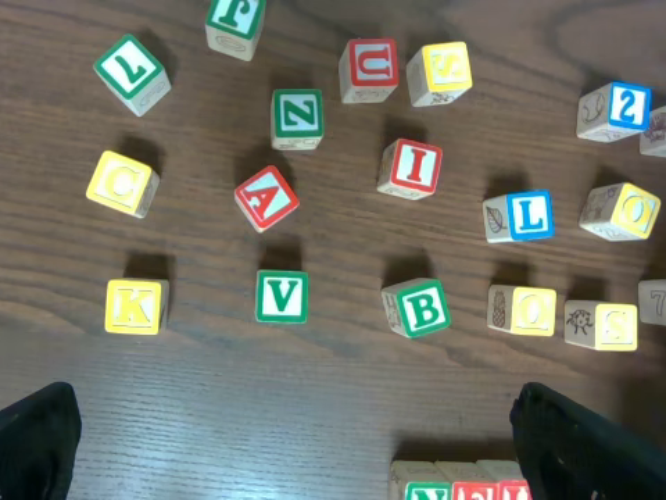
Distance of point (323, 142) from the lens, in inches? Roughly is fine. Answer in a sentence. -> The camera sees point (323, 142) at a depth of 12 in.
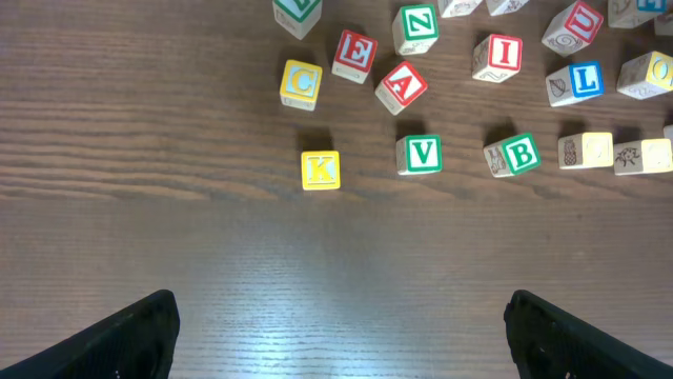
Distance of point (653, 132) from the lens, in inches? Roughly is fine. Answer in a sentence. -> The camera sees point (653, 132) at a depth of 13 in.
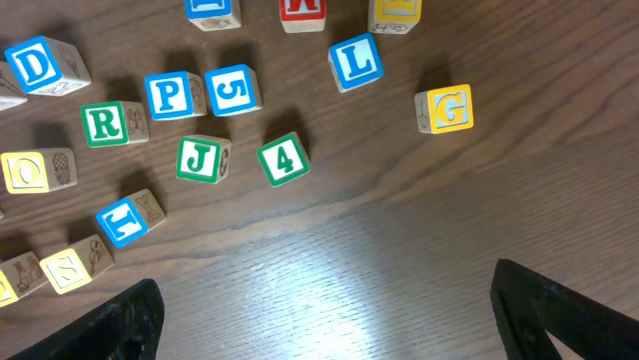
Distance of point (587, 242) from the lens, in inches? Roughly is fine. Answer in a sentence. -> The camera sees point (587, 242) at a depth of 11 in.
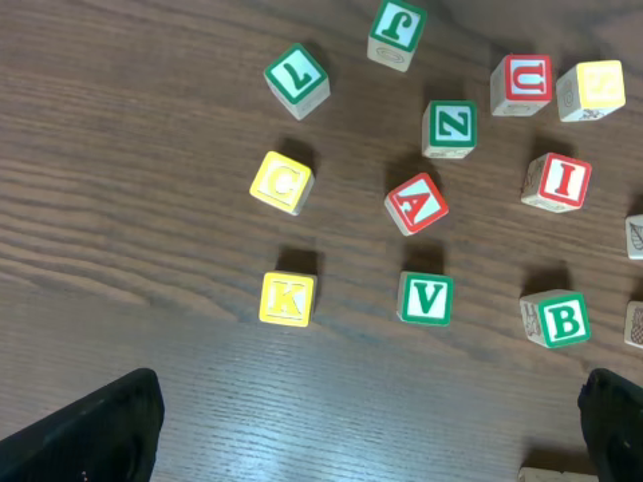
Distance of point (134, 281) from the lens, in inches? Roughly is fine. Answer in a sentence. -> The camera sees point (134, 281) at a depth of 12 in.
